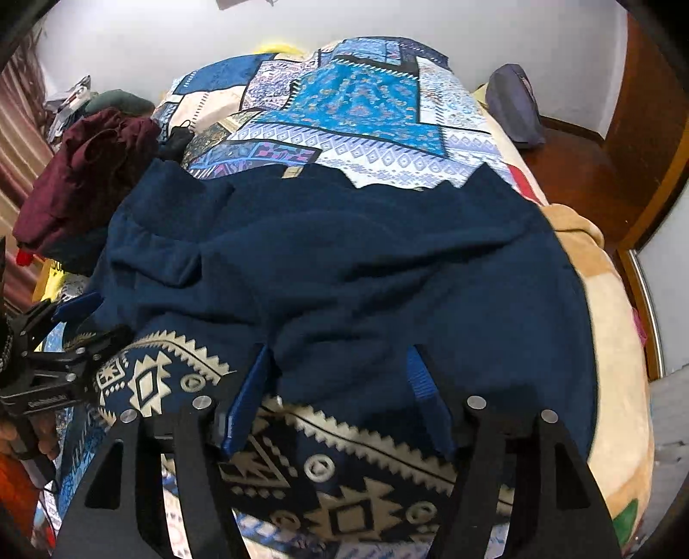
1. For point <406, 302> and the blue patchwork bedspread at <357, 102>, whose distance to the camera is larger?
the blue patchwork bedspread at <357, 102>
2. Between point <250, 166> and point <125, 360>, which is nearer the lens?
point <125, 360>
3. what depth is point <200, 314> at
0.133 metres
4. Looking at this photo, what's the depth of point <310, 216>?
0.136 metres
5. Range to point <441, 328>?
0.124 metres
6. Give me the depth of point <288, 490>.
0.081 metres
